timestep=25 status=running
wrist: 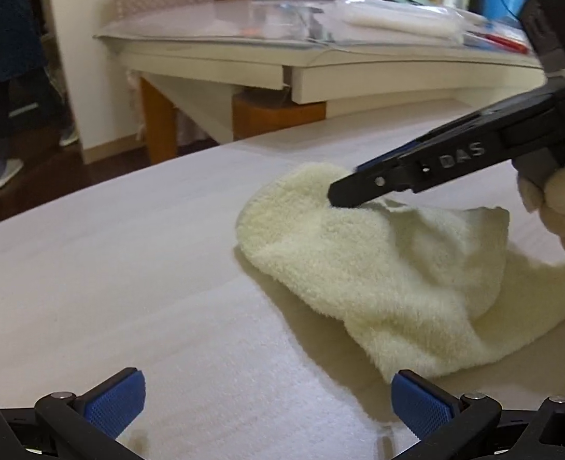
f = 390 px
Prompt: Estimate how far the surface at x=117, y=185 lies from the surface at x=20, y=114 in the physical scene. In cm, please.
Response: 294.1

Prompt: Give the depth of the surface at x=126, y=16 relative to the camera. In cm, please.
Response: 131.4

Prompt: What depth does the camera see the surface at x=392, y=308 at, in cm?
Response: 17.3

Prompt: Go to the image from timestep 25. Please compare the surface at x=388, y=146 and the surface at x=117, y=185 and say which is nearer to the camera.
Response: surface at x=117, y=185

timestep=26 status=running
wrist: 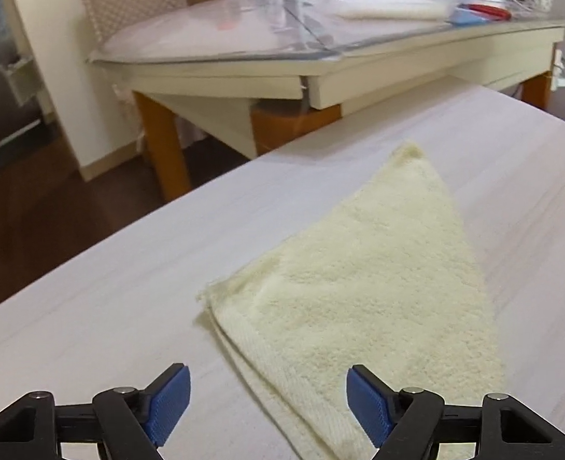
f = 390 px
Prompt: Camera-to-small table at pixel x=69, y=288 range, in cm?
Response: 28.8

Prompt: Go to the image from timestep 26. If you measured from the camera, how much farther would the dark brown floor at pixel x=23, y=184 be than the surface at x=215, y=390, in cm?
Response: 168.6

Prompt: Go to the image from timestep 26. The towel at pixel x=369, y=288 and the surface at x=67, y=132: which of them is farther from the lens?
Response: surface at x=67, y=132

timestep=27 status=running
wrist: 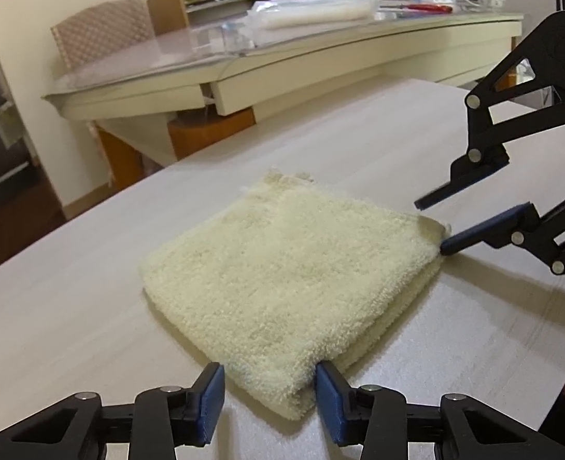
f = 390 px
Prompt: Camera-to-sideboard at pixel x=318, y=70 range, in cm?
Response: 46.2

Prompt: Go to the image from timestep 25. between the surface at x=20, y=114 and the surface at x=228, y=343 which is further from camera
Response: surface at x=20, y=114

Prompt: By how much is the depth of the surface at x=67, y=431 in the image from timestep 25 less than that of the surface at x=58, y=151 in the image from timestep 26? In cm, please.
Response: 204.3

